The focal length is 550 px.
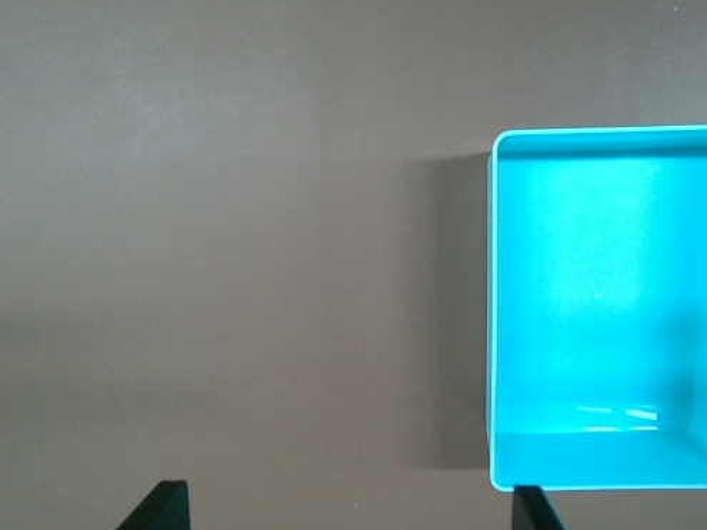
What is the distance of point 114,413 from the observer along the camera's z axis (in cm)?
62.2

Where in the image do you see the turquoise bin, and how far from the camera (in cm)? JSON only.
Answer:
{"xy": [632, 309], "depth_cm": 54.6}

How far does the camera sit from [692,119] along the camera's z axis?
1.703 ft

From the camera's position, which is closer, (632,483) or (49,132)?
(632,483)

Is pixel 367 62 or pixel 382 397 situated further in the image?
pixel 382 397

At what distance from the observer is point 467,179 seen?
54.8cm

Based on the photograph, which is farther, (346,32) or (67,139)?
(67,139)

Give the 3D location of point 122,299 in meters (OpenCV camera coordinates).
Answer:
(-0.245, 0.037, 0.602)

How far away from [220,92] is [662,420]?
567 mm

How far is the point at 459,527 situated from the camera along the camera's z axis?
1.973ft

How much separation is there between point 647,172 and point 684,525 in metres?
0.39

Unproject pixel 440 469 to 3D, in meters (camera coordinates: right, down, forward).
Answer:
(0.096, 0.226, 0.594)

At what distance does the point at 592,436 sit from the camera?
56.1 cm

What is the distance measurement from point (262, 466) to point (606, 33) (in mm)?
568

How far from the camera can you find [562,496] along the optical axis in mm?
584

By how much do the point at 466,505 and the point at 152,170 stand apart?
491 millimetres

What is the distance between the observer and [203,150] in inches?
22.46

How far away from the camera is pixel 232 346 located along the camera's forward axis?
23.51 inches
